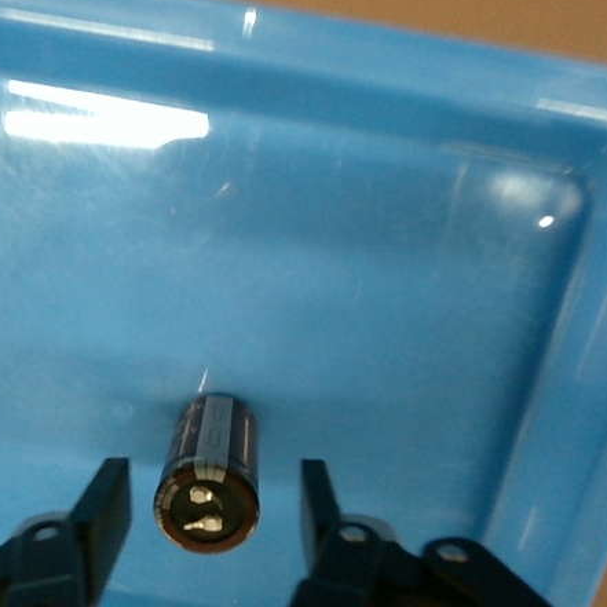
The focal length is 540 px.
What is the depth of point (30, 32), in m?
0.140
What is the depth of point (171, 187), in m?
0.171
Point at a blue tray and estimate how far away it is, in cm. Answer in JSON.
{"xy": [600, 311], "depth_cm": 16.7}
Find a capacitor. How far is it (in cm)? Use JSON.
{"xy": [209, 471], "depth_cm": 14.7}
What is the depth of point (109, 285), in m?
0.180
